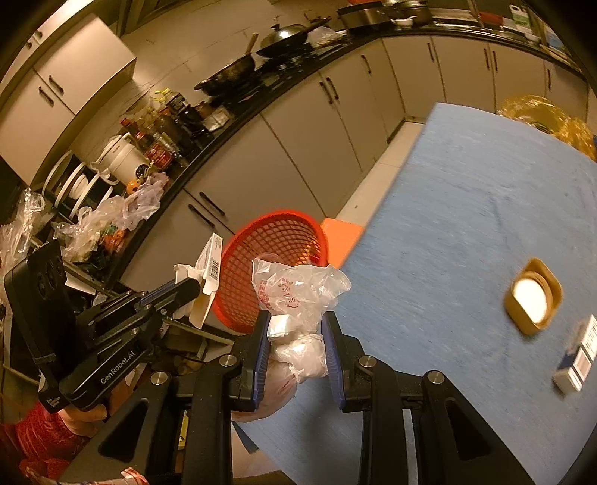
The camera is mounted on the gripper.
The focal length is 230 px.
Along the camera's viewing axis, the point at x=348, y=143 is 43in out.
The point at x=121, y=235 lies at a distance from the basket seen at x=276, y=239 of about 24in.
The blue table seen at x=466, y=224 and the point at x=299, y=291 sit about 9in from each other.
